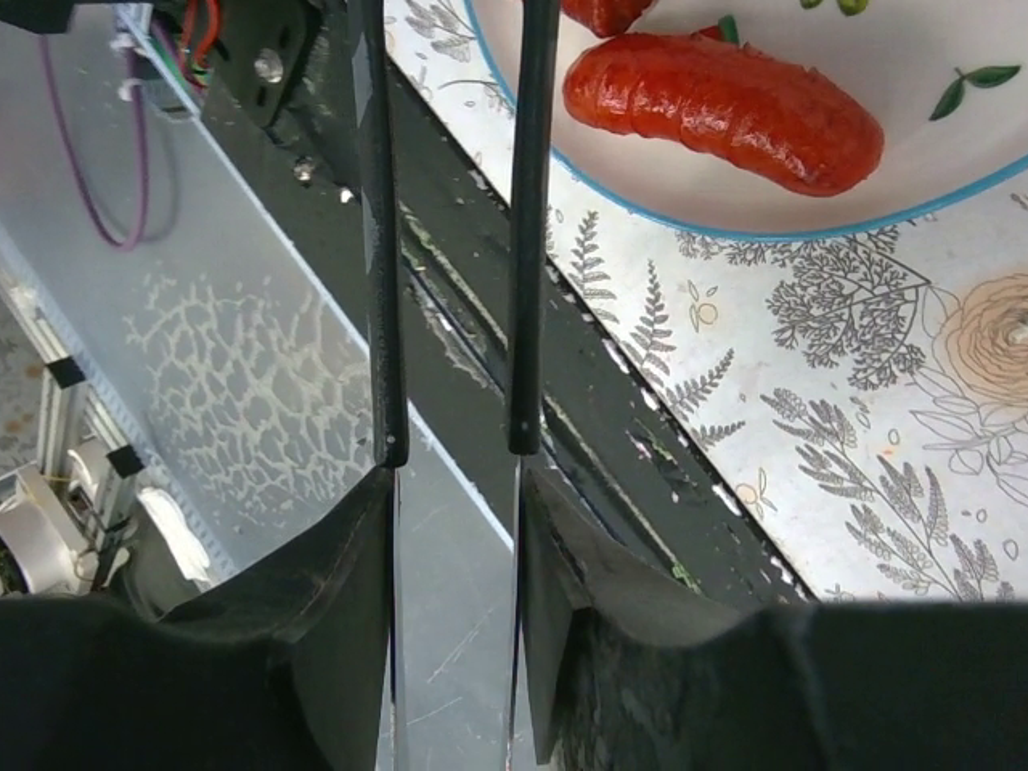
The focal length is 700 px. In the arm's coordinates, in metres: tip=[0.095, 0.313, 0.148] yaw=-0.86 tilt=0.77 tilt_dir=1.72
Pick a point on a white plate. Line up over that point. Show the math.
White plate: pixel (892, 52)
Where the gripper would land: (715, 298)
Error right in the picture ≈ 0.038 m
Error up in the picture ≈ 0.079 m
Picture right, in the arm's axes = (cos(yaw), sin(yaw)) = (cos(-0.86), sin(-0.86)) = (0.652, -0.758)
Picture up, in the arm's axes = (-sin(yaw), cos(yaw)) = (0.758, 0.652)
Move = error right × picture right + error up × picture up = 0.038 × (0.652, -0.758) + 0.079 × (0.758, 0.652) = (0.085, 0.023) m
Target = tip + move = (0.095, 0.313) + (0.085, 0.023) = (0.180, 0.336) m
Distance to move = √(0.085² + 0.023²) = 0.088 m
Lined up to begin with (within 0.02 m)? 0.088 ≥ 0.02, so no
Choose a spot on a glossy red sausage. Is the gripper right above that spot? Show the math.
Glossy red sausage: pixel (688, 89)
Where the gripper would land: (715, 298)
Error right in the picture ≈ -0.005 m
Error up in the picture ≈ 0.070 m
Picture right, in the arm's axes = (cos(yaw), sin(yaw)) = (cos(-0.86), sin(-0.86)) = (0.652, -0.758)
Picture up, in the arm's axes = (-sin(yaw), cos(yaw)) = (0.758, 0.652)
Move = error right × picture right + error up × picture up = -0.005 × (0.652, -0.758) + 0.070 × (0.758, 0.652) = (0.050, 0.049) m
Target = tip + move = (0.095, 0.313) + (0.050, 0.049) = (0.145, 0.362) m
Distance to move = √(0.050² + 0.049²) = 0.070 m
Lined up (within 0.02 m)? 0.070 ≥ 0.02, so no
